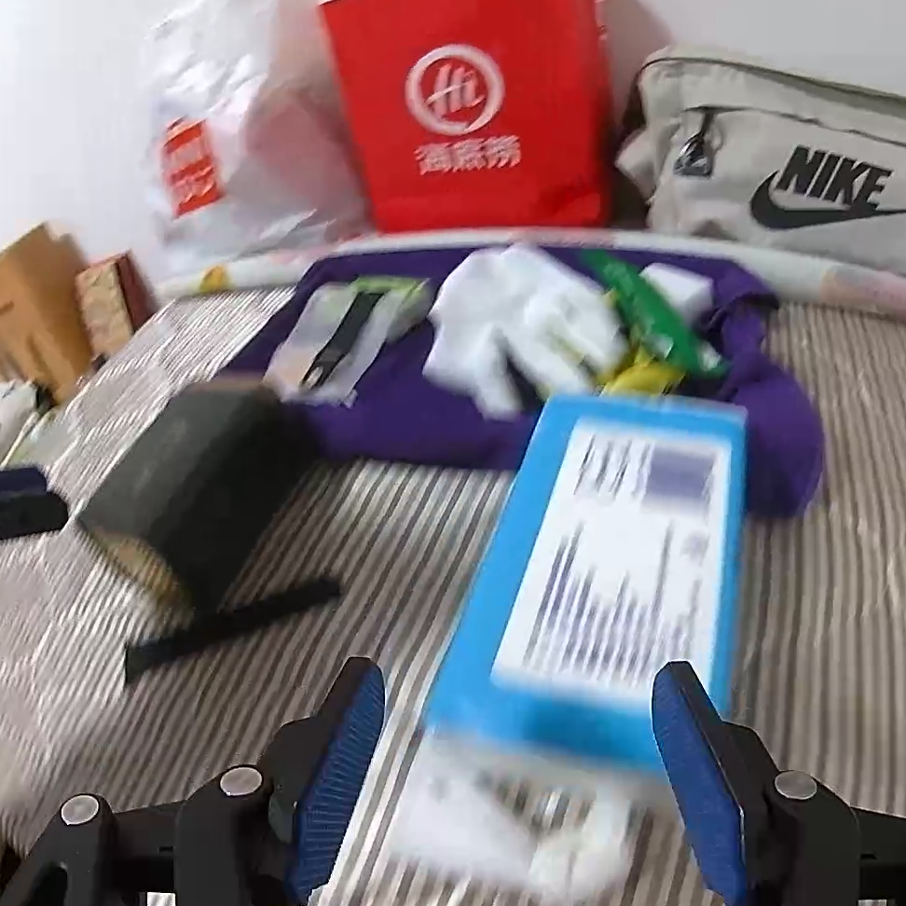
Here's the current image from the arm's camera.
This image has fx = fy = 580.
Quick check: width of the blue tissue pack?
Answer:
I'd say 3.4 inches.
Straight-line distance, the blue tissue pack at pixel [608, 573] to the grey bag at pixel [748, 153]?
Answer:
It's about 14.7 inches.
